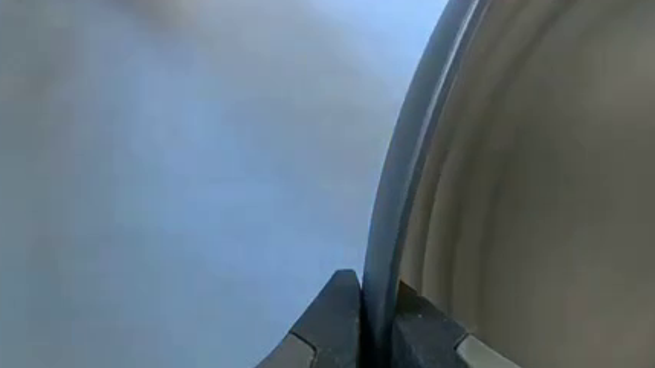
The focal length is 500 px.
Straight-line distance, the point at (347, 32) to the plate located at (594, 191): 151 millimeters.
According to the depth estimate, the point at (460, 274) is 119 millimeters from the camera.
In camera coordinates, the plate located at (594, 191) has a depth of 136 millimeters.
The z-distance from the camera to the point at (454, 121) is 107 millimeters.
